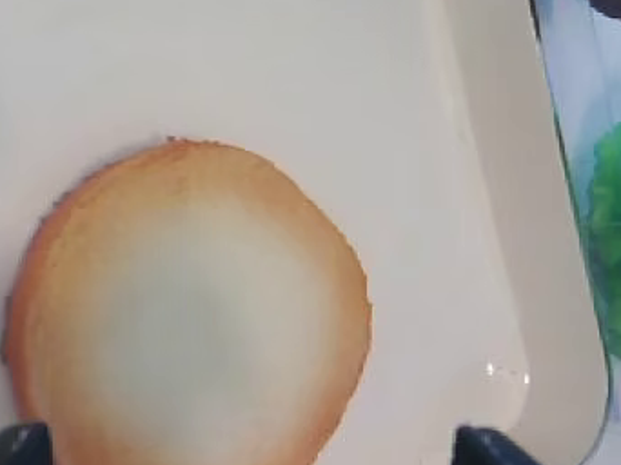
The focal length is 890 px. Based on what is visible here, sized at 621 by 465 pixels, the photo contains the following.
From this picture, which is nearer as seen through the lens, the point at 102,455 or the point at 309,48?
the point at 102,455

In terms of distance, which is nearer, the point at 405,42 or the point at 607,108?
the point at 405,42

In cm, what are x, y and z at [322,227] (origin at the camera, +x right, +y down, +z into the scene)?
(0.3, -0.1, 23.8)

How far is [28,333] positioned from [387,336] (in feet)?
0.37

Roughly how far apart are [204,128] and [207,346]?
5.5 cm

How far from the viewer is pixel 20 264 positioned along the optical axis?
0.20m

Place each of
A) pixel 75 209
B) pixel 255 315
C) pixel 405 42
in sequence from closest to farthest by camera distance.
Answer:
1. pixel 75 209
2. pixel 255 315
3. pixel 405 42

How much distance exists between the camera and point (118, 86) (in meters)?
0.21

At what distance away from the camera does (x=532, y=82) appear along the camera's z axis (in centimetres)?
26.6

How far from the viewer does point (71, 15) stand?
0.20 m

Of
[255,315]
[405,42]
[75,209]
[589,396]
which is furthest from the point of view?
[589,396]

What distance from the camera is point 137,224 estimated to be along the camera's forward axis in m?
0.20

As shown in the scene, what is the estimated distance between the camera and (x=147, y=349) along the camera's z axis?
0.680ft

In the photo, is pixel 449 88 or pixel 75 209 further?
pixel 449 88

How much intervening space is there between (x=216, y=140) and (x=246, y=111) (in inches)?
0.46

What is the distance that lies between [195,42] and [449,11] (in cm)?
8.6

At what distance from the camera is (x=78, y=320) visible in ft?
0.65

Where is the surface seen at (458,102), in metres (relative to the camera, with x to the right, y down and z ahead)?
(0.045, -0.040, 0.278)

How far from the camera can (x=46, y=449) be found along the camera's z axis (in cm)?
11.0

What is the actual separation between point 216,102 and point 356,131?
0.153ft

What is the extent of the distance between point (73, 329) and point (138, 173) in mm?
39

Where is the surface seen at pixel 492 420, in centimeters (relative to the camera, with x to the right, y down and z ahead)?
(5.9, 6.1, 29.5)

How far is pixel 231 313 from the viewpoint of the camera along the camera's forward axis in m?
0.22
